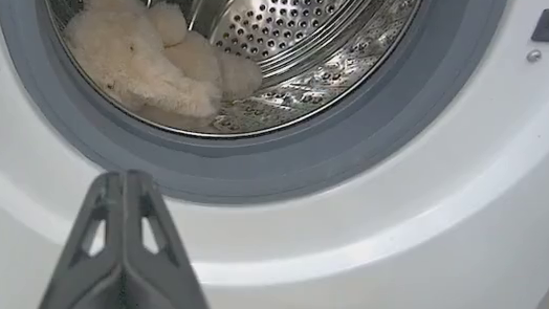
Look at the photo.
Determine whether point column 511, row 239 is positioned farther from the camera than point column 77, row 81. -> Yep
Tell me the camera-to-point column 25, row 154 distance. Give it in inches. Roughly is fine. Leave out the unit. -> 15
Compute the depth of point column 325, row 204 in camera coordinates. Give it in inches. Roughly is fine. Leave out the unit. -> 18
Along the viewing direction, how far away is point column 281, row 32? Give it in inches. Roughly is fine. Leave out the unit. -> 30
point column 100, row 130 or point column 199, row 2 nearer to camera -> point column 100, row 130
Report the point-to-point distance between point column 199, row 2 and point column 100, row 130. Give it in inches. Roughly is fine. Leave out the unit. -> 15
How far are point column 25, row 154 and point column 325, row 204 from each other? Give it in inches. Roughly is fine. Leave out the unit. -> 10
